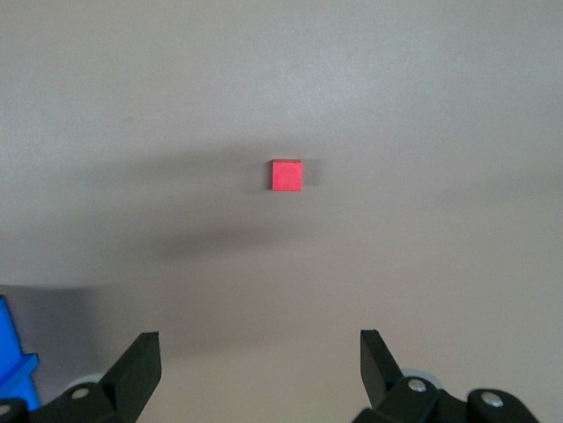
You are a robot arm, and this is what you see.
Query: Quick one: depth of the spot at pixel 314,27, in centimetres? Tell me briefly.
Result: From the viewpoint of this photo, the spot at pixel 314,27 is 40.1 cm away.
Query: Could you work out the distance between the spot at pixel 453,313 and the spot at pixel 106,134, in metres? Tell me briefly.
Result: distance from the spot at pixel 453,313 to the spot at pixel 106,134 is roughly 0.545 m
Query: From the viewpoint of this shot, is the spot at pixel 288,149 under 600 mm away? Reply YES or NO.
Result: YES.
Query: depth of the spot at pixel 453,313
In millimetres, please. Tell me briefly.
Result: The spot at pixel 453,313 appears at a camera distance of 510 mm.
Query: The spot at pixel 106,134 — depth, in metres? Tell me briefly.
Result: Along the camera's viewing axis, the spot at pixel 106,134 is 0.423 m out.
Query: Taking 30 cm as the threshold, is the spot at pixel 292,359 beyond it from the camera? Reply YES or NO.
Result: YES.
